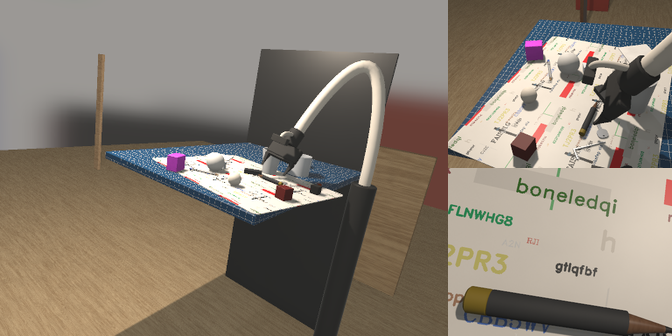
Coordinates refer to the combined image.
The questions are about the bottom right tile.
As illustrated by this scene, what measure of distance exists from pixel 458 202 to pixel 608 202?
9.2 centimetres

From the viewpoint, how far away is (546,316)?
120mm

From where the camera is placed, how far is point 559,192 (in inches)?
5.97

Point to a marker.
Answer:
(557, 312)

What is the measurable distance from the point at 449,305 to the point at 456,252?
0.030m

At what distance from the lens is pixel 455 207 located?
5.78 inches

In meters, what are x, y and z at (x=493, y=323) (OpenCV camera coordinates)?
(-0.037, 0.041, 0.131)

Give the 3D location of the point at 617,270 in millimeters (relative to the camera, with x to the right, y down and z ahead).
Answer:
(36, 12, 141)

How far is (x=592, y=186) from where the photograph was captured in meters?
0.154

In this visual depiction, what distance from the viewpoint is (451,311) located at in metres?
0.132

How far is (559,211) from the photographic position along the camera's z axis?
14.9 cm

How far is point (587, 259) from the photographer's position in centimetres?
14.2

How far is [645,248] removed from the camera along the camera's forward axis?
14.5cm
